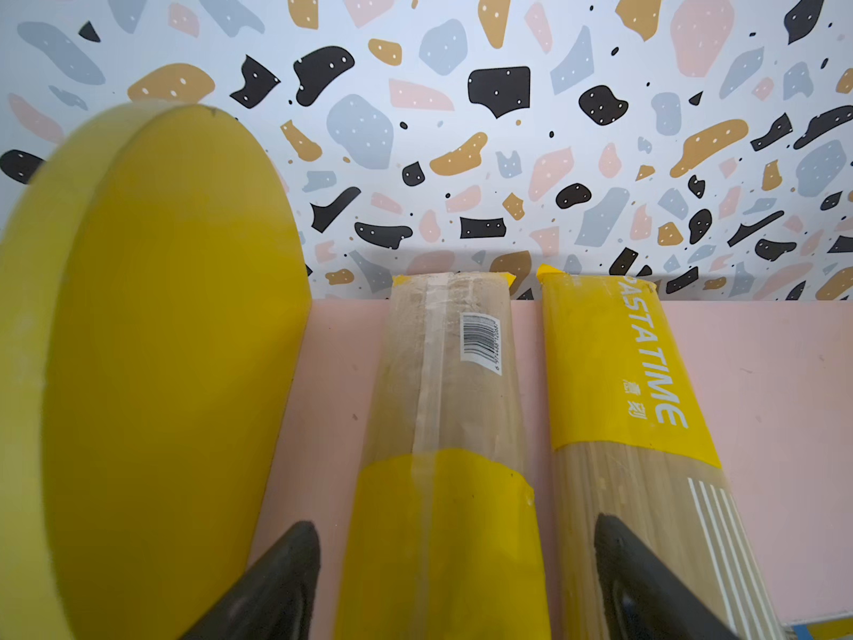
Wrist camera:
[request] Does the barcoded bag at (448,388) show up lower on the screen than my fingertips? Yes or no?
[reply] No
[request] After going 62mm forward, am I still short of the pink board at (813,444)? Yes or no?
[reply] Yes
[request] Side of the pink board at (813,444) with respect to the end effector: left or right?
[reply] right
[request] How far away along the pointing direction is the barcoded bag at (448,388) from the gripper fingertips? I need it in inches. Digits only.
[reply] 3.1
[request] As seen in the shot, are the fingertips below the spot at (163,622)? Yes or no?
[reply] No
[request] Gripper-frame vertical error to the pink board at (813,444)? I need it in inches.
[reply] 2.2 down
